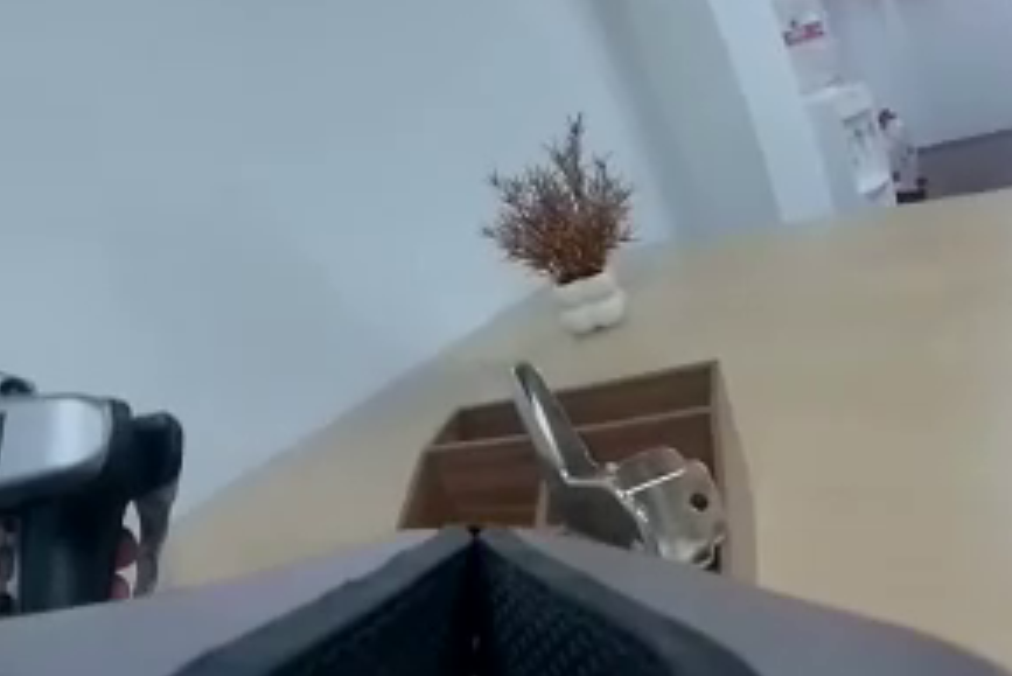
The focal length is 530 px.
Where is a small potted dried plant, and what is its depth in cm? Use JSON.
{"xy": [569, 208], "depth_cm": 65.0}
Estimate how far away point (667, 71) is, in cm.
130.2
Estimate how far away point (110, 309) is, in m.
0.587
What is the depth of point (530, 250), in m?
0.678
